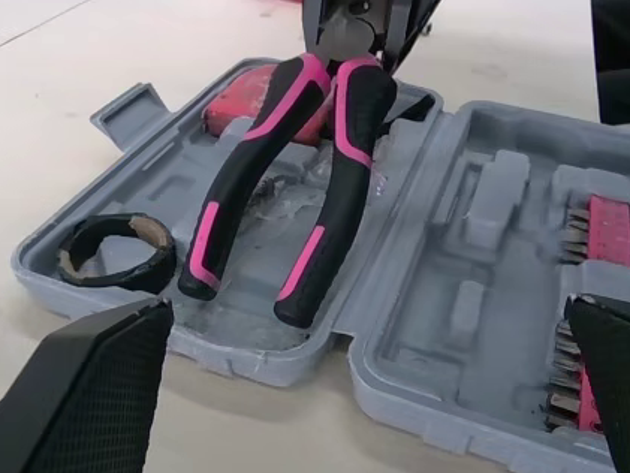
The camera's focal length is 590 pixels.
Looking at this photo, what's the depth of the point at [518, 342]?

8.1 inches

Please report how much more distance separates the camera from the open tool case near [478, 297] than from the point at [132, 374].

5.2 inches

Could you tell me how far apart the pliers near [349, 101] and the point at [301, 81] really are?

0.8 inches

From where the camera sits, does the point at [488, 430] lie nearer than the pliers near [349, 101]? Yes or no?

Yes

What's the straight distance from the point at [132, 374] over to the open tool case near [478, 297]?

6.2 inches

What depth does the camera see the point at [301, 81] at?

8.3 inches

Is the point at [508, 118] more distant from the camera than 30 inches? Yes or no?

No

